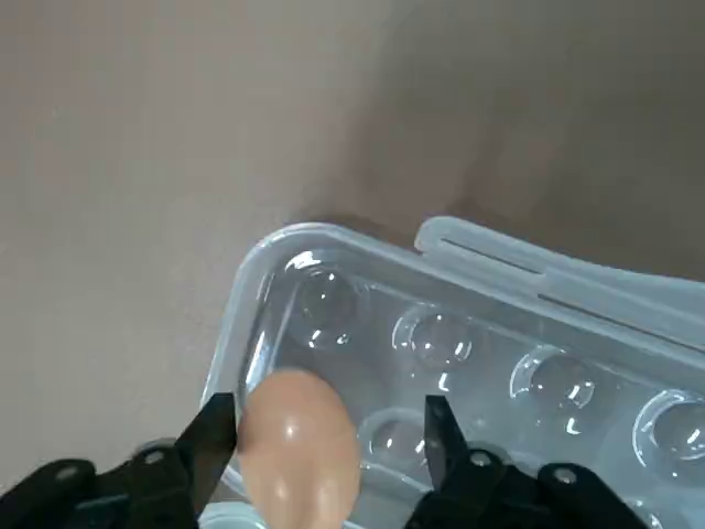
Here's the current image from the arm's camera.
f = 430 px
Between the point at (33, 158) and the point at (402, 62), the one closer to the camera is the point at (402, 62).
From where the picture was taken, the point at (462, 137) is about 152 mm away.
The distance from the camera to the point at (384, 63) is 152 mm.
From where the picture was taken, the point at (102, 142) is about 171 mm away.
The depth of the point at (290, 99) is 158 mm.
